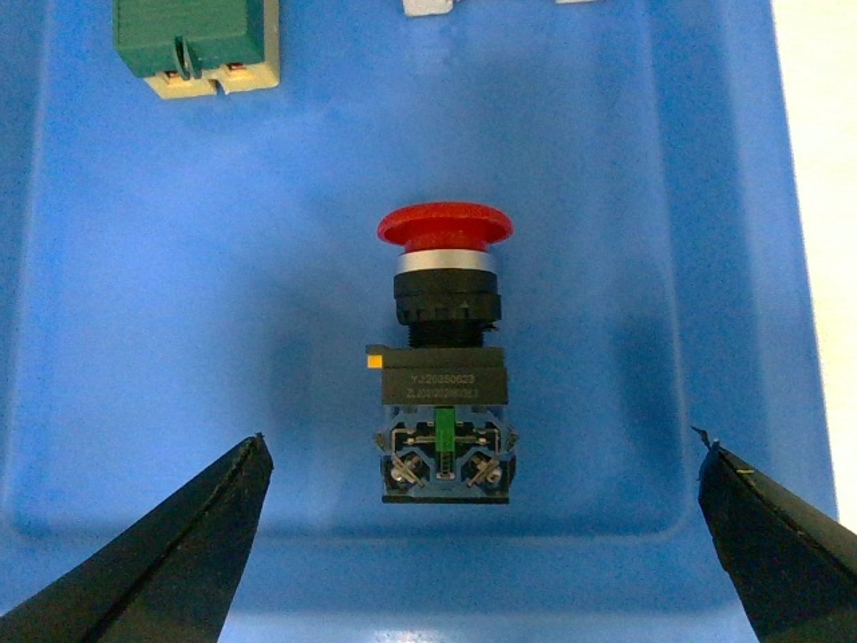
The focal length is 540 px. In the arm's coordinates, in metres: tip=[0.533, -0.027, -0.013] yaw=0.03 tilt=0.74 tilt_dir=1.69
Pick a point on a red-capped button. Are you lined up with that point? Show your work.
Red-capped button: at (447, 224)
Where the gripper would land if it went straight down: (472, 443)
Error right in the image ≈ -0.005 m
Error up in the image ≈ 0.053 m
Image right, in the arm's axes = (cos(yaw), sin(yaw)) = (cos(0.03), sin(0.03)) = (1.000, 0.030)
Image up, in the arm's axes = (-sin(yaw), cos(yaw)) = (-0.030, 1.000)
Move = error right · image right + error up · image up = -0.005 · (1.000, 0.030) + 0.053 · (-0.030, 1.000) = (-0.007, 0.053) m
Goal = tip + move = (0.533, -0.027) + (-0.007, 0.053) = (0.526, 0.026) m
Length of the move = √((-0.007)² + 0.053²) = 0.053 m
Lined up (within 0.02 m)? 0.053 ≥ 0.02, so no
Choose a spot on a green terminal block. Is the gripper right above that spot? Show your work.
Green terminal block: at (189, 47)
Where the gripper would land if it went straight down: (472, 443)
Error right in the image ≈ -0.082 m
Error up in the image ≈ 0.112 m
Image right, in the arm's axes = (cos(yaw), sin(yaw)) = (cos(0.03), sin(0.03)) = (1.000, 0.030)
Image up, in the arm's axes = (-sin(yaw), cos(yaw)) = (-0.030, 1.000)
Move = error right · image right + error up · image up = -0.082 · (1.000, 0.030) + 0.112 · (-0.030, 1.000) = (-0.085, 0.110) m
Goal = tip + move = (0.533, -0.027) + (-0.085, 0.110) = (0.448, 0.083) m
Length of the move = √((-0.085)² + 0.110²) = 0.139 m
Lined up (within 0.02 m)? 0.139 ≥ 0.02, so no
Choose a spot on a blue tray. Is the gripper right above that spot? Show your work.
Blue tray: at (197, 268)
Where the gripper would land if it went straight down: (472, 443)
Error right in the image ≈ -0.089 m
Error up in the image ≈ 0.055 m
Image right, in the arm's axes = (cos(yaw), sin(yaw)) = (cos(0.03), sin(0.03)) = (1.000, 0.030)
Image up, in the arm's axes = (-sin(yaw), cos(yaw)) = (-0.030, 1.000)
Move = error right · image right + error up · image up = -0.089 · (1.000, 0.030) + 0.055 · (-0.030, 1.000) = (-0.091, 0.052) m
Goal = tip + move = (0.533, -0.027) + (-0.091, 0.052) = (0.442, 0.025) m
Length of the move = √((-0.091)² + 0.052²) = 0.105 m
Lined up (within 0.02 m)? 0.105 ≥ 0.02, so no
